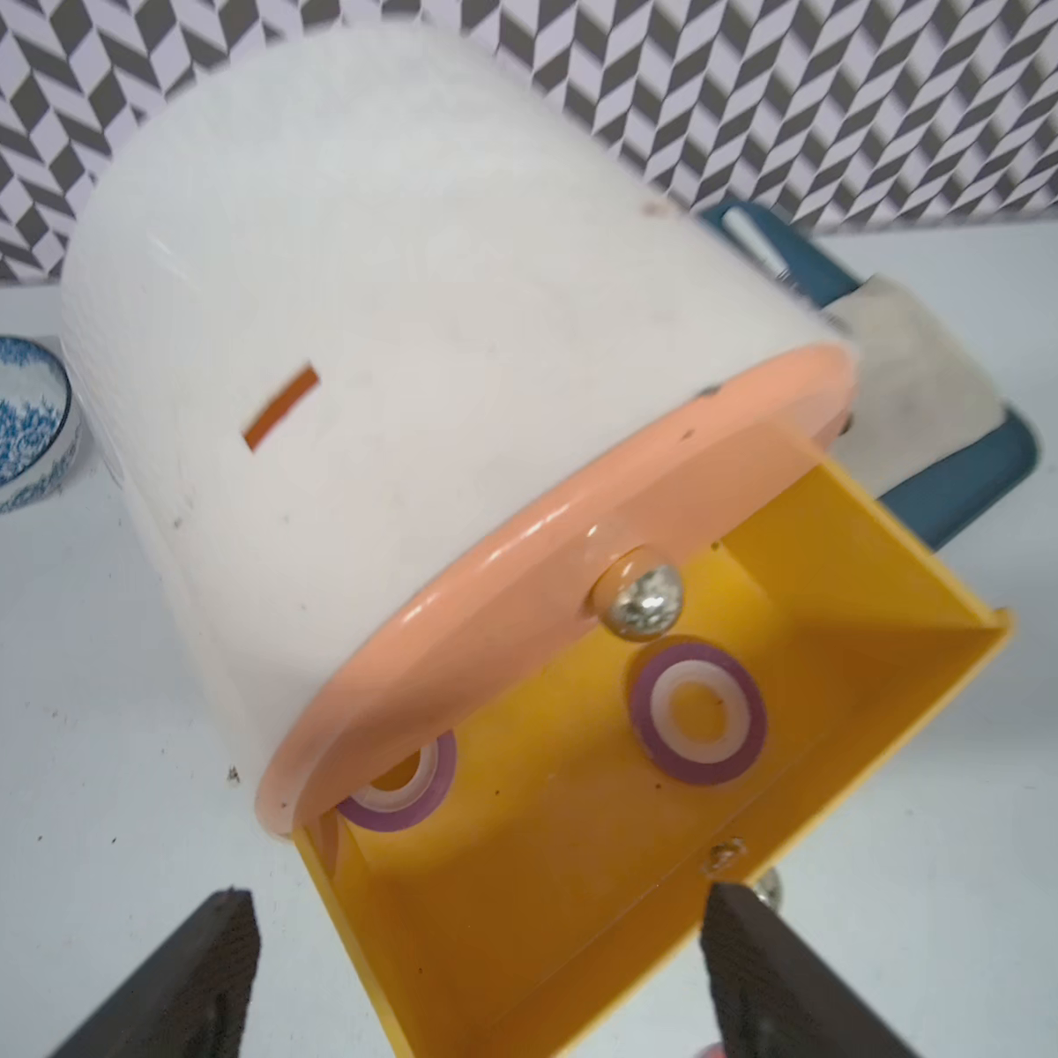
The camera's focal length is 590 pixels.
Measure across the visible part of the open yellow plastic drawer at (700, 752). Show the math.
Actual size ≈ 22.6 cm
Endpoints: (366, 988), (952, 576)
Size in the image = sqrt((952 - 366)^2 + (988 - 576)^2) = 716 px
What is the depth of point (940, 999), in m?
0.295
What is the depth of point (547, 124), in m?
0.174
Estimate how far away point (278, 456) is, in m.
0.136
